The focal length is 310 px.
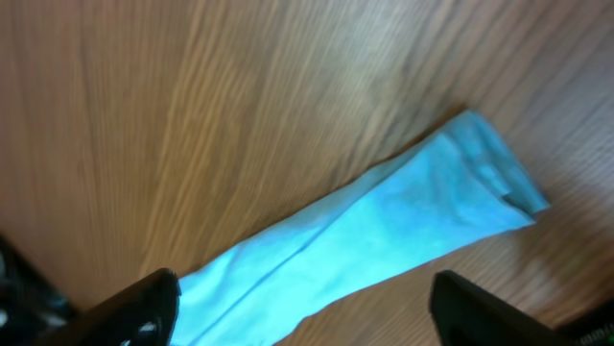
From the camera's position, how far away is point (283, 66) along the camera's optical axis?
233 mm

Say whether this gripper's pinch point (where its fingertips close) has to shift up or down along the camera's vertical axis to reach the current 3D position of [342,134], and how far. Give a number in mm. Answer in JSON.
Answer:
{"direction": "up", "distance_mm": 63}

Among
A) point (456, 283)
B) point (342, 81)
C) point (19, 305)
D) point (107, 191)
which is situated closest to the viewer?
point (456, 283)

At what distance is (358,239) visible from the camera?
10.39 inches

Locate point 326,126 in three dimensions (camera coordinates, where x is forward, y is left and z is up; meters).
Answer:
(0.239, -0.017, 0.035)

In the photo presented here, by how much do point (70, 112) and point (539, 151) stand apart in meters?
0.46

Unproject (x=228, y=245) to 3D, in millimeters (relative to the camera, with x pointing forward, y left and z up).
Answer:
(342, 83, -81)

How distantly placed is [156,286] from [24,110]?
0.46 meters

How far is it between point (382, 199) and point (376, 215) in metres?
0.02

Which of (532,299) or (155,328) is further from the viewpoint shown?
(532,299)

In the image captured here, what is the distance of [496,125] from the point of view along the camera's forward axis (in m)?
0.19

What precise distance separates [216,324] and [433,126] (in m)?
0.35

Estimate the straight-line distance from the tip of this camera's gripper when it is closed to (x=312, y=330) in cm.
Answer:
28.7

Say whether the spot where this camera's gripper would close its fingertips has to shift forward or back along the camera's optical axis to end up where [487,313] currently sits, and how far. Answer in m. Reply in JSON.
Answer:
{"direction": "back", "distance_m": 0.028}

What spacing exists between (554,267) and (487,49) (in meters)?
0.16

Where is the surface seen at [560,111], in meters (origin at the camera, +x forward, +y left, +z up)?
(0.178, -0.148, 0.034)

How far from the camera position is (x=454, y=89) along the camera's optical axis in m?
0.20

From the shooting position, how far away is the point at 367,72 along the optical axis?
211 millimetres

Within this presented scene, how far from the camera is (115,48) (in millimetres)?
292

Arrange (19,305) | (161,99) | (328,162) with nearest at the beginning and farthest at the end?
(328,162) → (161,99) → (19,305)

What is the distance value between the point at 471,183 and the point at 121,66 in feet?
1.06

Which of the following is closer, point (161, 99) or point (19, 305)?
point (161, 99)

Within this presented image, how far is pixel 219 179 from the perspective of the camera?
307 millimetres

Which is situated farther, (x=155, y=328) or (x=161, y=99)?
(x=161, y=99)

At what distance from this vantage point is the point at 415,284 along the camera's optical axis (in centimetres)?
26.6

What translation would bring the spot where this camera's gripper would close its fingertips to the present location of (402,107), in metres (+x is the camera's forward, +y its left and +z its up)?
(0.116, -0.067, 0.079)

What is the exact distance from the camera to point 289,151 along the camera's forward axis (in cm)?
26.1
